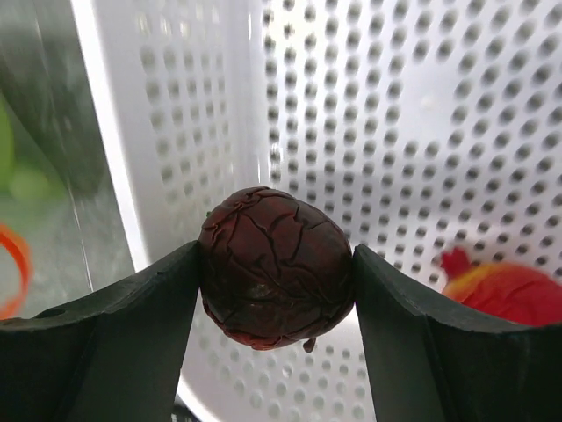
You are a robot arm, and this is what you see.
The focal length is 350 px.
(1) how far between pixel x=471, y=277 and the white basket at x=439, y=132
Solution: approx 3 in
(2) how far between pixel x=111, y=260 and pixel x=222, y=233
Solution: approx 7 in
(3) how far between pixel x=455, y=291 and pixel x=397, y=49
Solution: approx 5 in
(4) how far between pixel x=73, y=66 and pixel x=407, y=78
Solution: approx 8 in
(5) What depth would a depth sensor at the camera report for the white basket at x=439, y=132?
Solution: The white basket at x=439, y=132 sits about 7 in away.
